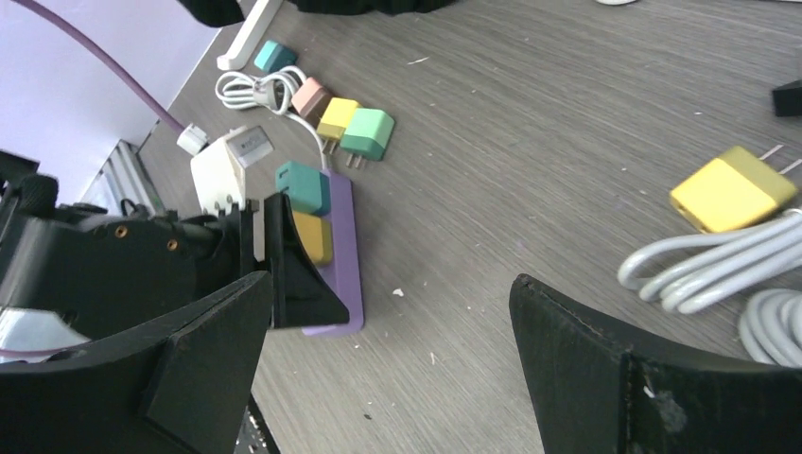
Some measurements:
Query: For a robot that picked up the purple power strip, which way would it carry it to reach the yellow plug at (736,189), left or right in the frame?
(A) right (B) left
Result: (A)
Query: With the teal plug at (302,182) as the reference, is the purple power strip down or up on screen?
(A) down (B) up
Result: (A)
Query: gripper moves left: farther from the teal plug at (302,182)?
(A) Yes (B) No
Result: (B)
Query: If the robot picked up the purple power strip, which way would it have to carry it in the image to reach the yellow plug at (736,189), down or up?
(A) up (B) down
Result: (A)
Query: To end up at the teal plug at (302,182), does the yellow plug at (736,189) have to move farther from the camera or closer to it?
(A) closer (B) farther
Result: (B)
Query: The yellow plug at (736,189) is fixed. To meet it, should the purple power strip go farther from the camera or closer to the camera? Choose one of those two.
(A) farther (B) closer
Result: (B)
